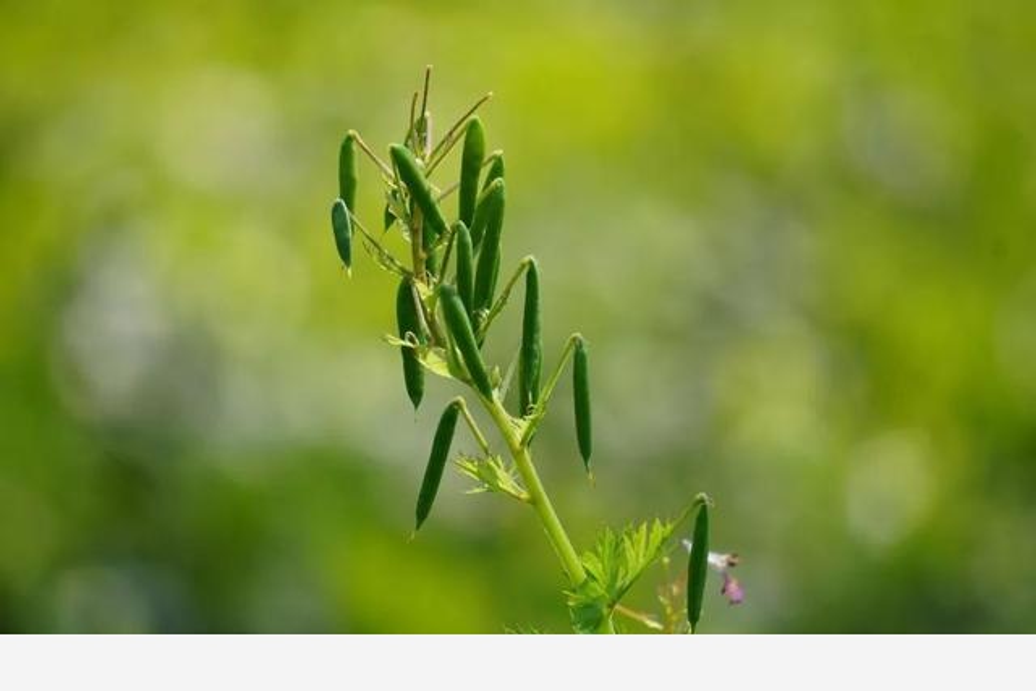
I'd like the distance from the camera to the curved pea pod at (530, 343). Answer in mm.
356 mm
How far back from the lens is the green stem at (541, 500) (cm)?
33.4 cm
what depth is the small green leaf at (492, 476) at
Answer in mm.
351 mm
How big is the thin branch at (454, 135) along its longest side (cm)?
1.3 cm
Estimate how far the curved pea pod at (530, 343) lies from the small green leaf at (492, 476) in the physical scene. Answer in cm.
1.8 cm
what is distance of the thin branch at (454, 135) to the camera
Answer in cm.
35.8 cm
